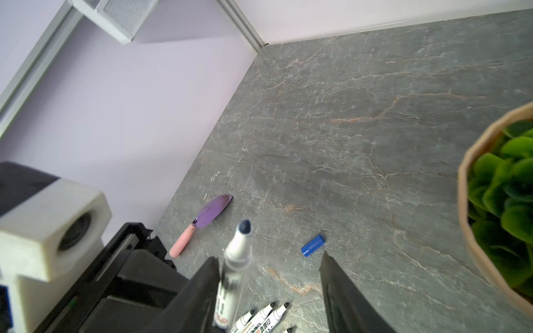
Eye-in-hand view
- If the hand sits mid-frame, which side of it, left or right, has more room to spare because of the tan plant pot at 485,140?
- Left
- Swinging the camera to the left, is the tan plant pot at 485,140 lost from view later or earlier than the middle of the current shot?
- Earlier
